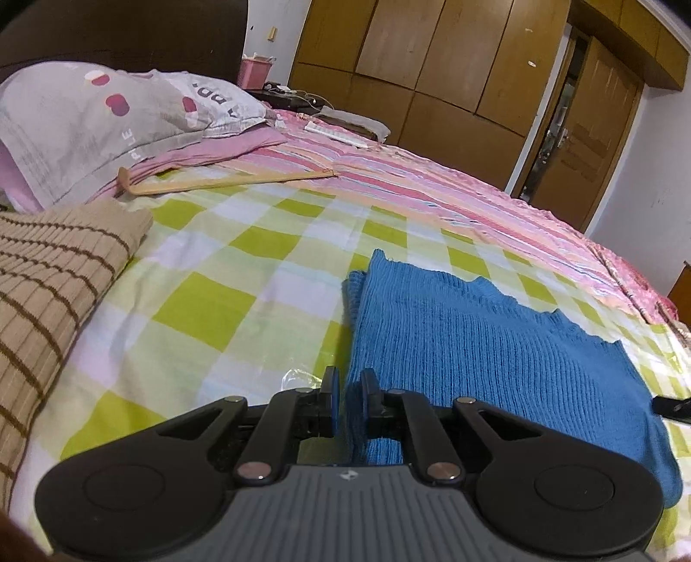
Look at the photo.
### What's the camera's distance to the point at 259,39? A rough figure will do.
125 cm from the camera.

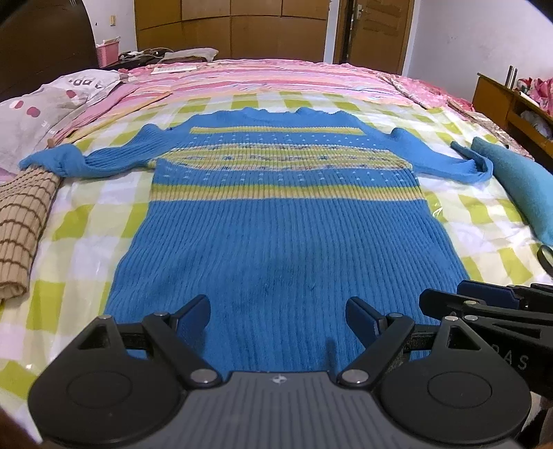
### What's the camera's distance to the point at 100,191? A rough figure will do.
28 cm from the camera.

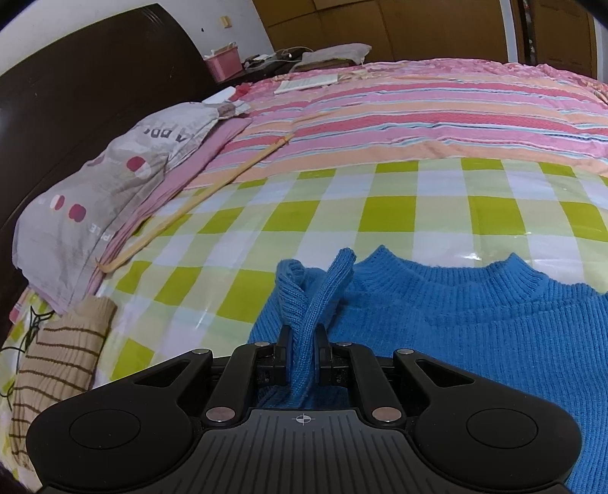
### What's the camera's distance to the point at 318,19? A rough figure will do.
142 cm from the camera.

